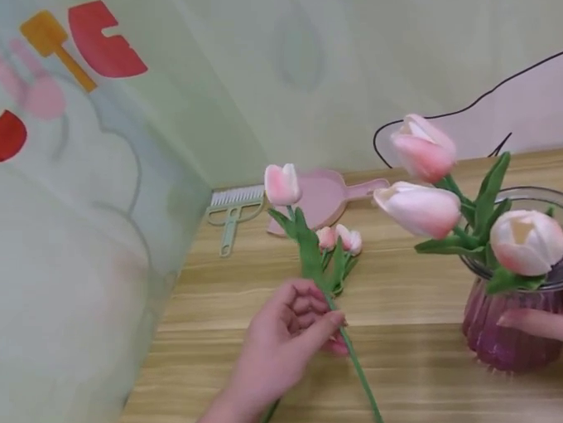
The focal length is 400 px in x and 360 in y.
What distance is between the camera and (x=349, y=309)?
0.507 metres

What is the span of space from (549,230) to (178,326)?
21.07 inches

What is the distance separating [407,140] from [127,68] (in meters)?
0.479

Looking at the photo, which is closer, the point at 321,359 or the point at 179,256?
the point at 321,359

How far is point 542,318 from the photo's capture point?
284 mm

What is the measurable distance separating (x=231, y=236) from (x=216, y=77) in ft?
0.859

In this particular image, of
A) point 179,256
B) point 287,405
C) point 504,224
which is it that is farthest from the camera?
point 179,256

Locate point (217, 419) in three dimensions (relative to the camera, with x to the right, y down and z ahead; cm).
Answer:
(-5.5, 19.9, 35.2)

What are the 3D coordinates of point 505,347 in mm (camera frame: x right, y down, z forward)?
(205, 139, 336)

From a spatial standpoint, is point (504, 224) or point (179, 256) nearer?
point (504, 224)

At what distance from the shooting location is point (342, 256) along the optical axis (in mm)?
539

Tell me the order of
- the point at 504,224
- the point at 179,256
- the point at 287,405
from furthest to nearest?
the point at 179,256 → the point at 287,405 → the point at 504,224

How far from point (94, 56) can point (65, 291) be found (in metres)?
0.330

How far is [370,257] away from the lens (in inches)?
21.83

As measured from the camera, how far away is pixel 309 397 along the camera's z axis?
450 millimetres

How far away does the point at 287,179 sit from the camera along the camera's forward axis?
0.383 m

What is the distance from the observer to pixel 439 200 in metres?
0.202

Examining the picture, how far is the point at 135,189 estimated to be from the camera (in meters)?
0.587

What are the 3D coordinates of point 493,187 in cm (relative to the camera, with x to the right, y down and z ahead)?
(14.1, -1.8, 25.3)

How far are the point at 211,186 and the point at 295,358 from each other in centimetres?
45.7

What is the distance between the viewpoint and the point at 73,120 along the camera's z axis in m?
0.525

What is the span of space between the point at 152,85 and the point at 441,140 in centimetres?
48.9
